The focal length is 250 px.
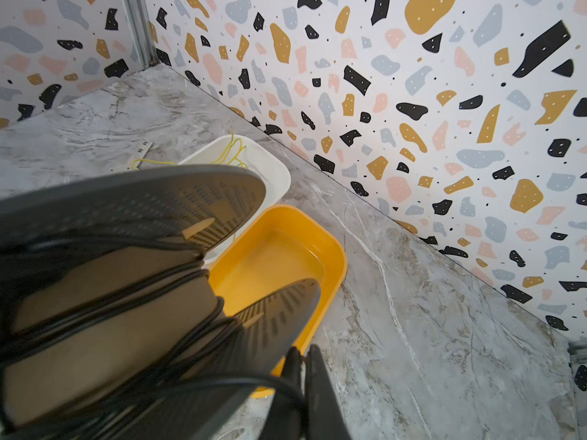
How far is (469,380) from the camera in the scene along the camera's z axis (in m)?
0.410

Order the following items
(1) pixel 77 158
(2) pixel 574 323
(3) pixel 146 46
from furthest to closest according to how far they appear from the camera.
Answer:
(3) pixel 146 46, (2) pixel 574 323, (1) pixel 77 158

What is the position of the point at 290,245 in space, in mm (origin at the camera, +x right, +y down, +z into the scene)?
(-5, 44, 454)

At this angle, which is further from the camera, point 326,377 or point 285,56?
point 285,56

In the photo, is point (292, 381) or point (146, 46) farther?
point (146, 46)

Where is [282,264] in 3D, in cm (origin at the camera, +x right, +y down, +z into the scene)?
(-1.8, 7.3, 43.5)

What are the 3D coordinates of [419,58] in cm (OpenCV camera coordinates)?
(19.0, -22.8, 36.3)

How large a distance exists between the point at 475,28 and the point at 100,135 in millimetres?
642

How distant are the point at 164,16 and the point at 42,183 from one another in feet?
1.363

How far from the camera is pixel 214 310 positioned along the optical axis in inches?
5.13

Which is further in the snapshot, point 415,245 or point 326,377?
point 415,245

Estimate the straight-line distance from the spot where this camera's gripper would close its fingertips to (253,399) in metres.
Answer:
0.308

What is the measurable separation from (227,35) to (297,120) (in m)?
0.209

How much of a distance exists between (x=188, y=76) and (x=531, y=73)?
27.21 inches

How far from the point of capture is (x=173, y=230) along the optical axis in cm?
11.9

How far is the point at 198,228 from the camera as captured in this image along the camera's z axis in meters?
0.141

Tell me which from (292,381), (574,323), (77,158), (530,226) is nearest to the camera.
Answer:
(292,381)

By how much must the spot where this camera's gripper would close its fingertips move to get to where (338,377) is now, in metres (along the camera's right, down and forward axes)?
(0.065, 0.172, 0.277)

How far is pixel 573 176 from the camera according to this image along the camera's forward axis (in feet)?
1.140

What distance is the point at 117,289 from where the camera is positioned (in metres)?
0.102

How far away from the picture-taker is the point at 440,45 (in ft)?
1.116

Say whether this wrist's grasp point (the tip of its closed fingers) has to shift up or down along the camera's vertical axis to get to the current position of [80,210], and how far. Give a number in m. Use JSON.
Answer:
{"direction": "up", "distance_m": 0.052}

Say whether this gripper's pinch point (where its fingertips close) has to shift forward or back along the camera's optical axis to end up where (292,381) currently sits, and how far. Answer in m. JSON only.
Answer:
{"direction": "back", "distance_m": 0.020}

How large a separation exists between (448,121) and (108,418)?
48.9cm

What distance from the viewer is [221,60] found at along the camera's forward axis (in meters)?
0.560

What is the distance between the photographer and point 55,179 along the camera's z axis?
431mm

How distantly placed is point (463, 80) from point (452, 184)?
17.3 centimetres
